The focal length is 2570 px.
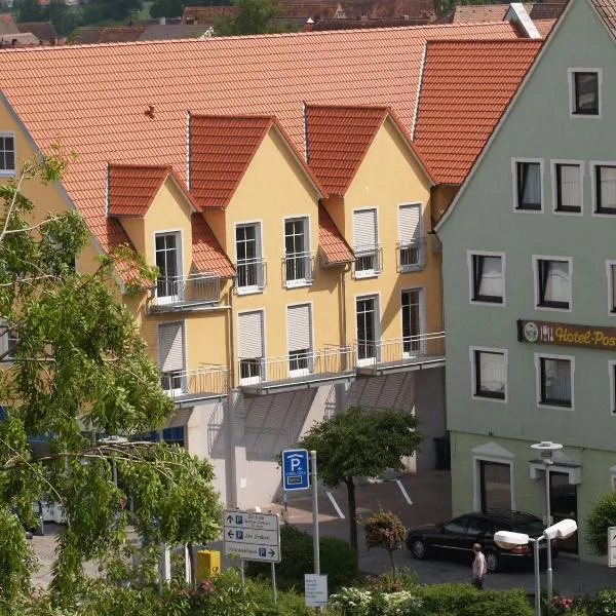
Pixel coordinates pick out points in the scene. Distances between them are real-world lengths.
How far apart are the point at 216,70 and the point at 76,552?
35431 mm

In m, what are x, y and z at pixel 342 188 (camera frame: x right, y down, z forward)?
(0.94, -3.27, 70.25)

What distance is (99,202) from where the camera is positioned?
66.3 meters

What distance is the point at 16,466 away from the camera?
38406 mm

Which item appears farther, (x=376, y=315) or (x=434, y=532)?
(x=376, y=315)

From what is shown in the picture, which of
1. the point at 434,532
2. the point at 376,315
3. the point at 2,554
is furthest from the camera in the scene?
the point at 376,315

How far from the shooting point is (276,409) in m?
69.1

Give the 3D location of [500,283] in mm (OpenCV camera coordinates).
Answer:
(4799, -601, 64062)

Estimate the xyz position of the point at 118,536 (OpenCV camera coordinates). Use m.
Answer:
(-2.90, 3.50, 39.38)

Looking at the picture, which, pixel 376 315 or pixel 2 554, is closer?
pixel 2 554

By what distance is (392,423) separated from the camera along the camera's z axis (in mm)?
61500

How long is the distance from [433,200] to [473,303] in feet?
28.0

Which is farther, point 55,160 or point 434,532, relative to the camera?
point 434,532

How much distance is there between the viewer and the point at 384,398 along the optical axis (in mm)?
71875

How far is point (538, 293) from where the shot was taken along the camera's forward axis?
2478 inches

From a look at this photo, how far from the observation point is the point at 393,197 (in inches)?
2810

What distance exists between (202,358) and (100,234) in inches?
175

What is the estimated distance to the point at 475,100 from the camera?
74625 mm

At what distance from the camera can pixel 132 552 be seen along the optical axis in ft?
135

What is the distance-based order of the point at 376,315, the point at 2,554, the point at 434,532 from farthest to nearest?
the point at 376,315, the point at 434,532, the point at 2,554

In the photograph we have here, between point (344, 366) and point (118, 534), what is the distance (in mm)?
31424

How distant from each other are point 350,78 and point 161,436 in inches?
607

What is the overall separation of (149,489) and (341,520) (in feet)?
91.2
